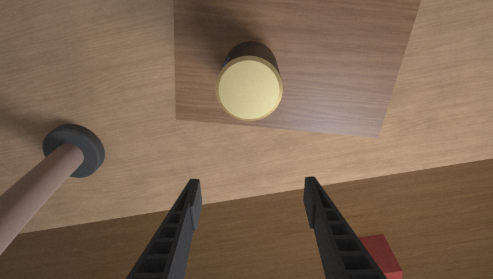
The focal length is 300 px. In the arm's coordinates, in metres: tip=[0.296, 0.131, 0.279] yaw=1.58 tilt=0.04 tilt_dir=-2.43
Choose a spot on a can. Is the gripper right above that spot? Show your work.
Can: at (249, 82)
Where the gripper would land: (254, 77)
Gap right in the picture ~ -0.006 m
Gap up in the picture ~ -0.005 m
Picture right, in the arm's axes = (cos(yaw), sin(yaw)) = (cos(1.58), sin(1.58)) = (-0.009, 1.000)
Picture up, in the arm's axes = (-sin(yaw), cos(yaw)) = (-1.000, -0.009)
Move = gap right * picture right + gap up * picture up = -0.006 * (-0.009, 1.000) + (-0.005) * (-1.000, -0.009) = (0.005, -0.006) m
Goal = tip + move = (0.296, 0.131) + (0.005, -0.006) = (0.301, 0.125) m
Distance to move = sqrt(0.005**2 + (-0.006)**2) = 0.008 m
Lined up (within 0.02 m)? 0.008 < 0.02, so yes
